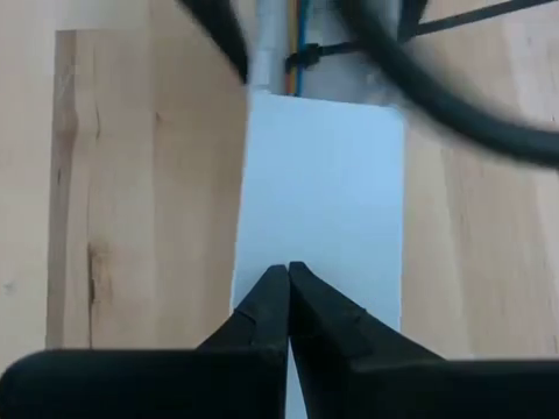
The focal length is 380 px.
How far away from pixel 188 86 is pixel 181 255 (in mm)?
65

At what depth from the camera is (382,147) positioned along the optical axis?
0.369 ft

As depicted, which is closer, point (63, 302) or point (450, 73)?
point (63, 302)

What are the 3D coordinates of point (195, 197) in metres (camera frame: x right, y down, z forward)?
(-0.031, -0.004, 0.138)

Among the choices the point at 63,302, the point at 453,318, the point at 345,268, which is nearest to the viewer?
the point at 345,268

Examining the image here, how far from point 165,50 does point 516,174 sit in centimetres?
14.8

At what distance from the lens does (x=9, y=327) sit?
12.3cm

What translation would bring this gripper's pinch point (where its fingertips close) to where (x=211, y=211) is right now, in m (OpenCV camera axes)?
(-0.027, -0.018, 0.028)

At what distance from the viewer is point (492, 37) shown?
165mm

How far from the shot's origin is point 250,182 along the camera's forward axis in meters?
0.11

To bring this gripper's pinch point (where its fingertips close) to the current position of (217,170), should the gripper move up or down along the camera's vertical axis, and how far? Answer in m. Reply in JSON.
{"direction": "up", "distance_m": 0.034}

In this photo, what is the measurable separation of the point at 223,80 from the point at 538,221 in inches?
5.38

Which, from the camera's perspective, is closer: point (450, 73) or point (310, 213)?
point (310, 213)

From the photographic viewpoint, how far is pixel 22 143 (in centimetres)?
13.4

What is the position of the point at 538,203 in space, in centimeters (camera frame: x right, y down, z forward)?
(10.3, -0.3, 15.9)

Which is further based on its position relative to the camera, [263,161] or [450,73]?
[450,73]

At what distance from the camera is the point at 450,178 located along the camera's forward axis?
15.5 cm

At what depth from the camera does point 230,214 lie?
139 mm

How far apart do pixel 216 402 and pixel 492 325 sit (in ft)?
0.47

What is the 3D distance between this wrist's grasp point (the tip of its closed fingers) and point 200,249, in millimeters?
40

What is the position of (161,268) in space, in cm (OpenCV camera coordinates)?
(-4.2, 2.1, 13.2)

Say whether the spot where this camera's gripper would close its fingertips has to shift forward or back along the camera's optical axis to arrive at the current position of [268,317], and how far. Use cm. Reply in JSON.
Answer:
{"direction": "back", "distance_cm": 3.8}

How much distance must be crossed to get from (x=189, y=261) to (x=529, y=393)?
111 mm

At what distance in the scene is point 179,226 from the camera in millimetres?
135

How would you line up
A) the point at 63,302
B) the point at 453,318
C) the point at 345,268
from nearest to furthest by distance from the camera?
the point at 345,268
the point at 63,302
the point at 453,318

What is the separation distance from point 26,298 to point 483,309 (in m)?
0.17

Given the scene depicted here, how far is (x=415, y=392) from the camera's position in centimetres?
4.1
